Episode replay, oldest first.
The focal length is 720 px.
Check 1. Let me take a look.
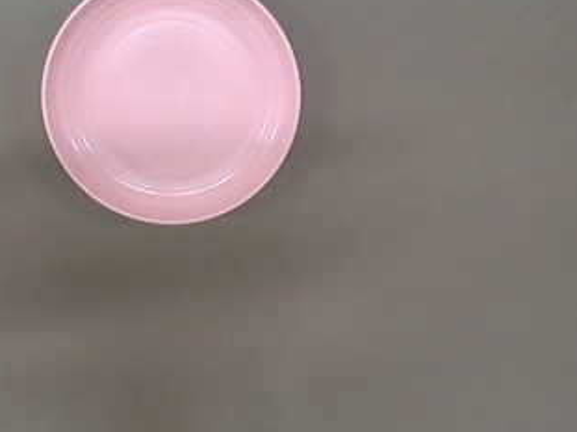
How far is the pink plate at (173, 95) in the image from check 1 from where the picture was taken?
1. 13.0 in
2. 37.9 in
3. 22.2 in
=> 3.
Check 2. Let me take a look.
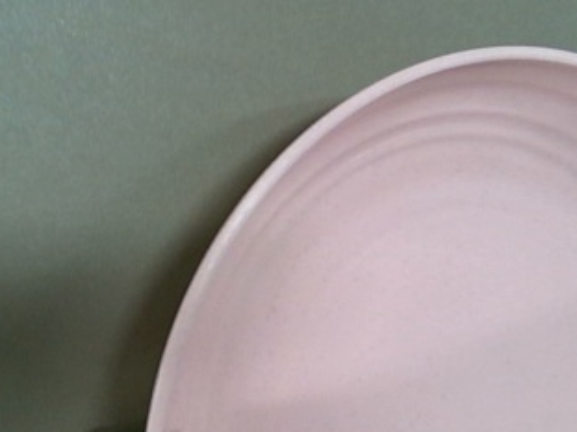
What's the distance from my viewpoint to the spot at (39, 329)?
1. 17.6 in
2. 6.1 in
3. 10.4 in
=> 2.
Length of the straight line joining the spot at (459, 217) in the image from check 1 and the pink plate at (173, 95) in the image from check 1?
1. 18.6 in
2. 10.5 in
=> 2.
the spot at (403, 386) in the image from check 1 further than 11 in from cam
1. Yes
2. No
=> 1.
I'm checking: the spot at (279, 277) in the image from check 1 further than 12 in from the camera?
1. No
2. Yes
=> 2.
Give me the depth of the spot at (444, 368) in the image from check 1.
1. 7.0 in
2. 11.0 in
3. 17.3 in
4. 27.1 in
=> 4.
